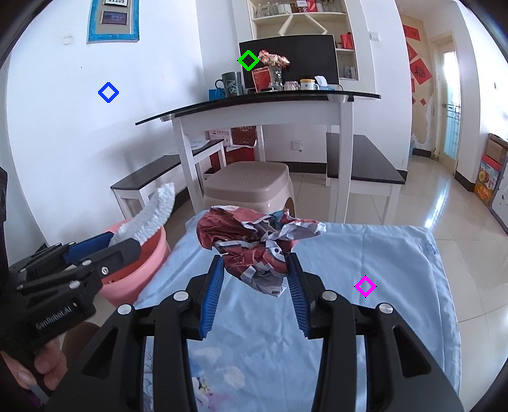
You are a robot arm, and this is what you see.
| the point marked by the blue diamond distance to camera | 75.2 cm |
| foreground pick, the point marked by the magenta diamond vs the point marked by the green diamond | the point marked by the magenta diamond |
